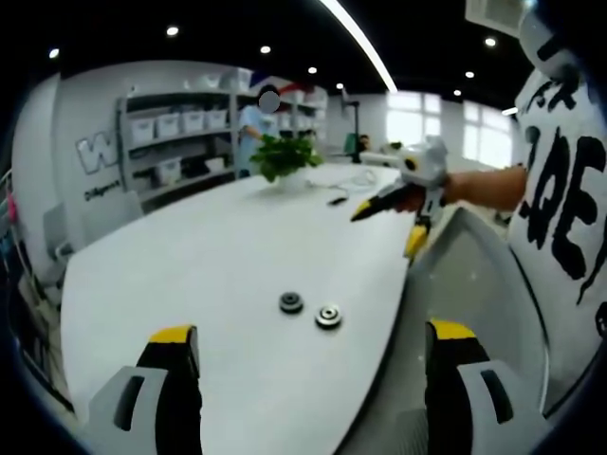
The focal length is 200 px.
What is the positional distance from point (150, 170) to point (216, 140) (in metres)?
1.09

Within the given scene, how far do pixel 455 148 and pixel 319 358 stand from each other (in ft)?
18.09

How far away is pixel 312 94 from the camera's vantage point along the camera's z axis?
3651 millimetres

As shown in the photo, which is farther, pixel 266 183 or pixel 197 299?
pixel 266 183

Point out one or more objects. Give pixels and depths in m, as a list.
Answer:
- potted plant (283, 156): 0.880 m

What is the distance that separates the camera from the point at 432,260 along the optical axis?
0.35 metres

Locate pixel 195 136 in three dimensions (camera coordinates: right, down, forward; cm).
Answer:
(-146.2, -125.7, 209.8)

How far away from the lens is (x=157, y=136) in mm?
1497

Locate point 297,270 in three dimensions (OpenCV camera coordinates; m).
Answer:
(-0.025, 0.080, 0.439)

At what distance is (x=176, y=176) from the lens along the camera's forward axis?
196.4 cm

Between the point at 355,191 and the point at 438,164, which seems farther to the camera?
the point at 355,191

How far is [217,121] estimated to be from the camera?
2000 mm

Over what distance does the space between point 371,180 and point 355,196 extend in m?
0.40

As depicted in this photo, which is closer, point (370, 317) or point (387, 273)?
point (370, 317)

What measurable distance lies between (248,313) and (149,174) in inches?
102.10

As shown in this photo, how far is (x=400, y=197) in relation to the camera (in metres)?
0.32

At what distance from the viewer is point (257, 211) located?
78.6 centimetres

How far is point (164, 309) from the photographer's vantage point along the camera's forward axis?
12.26 inches
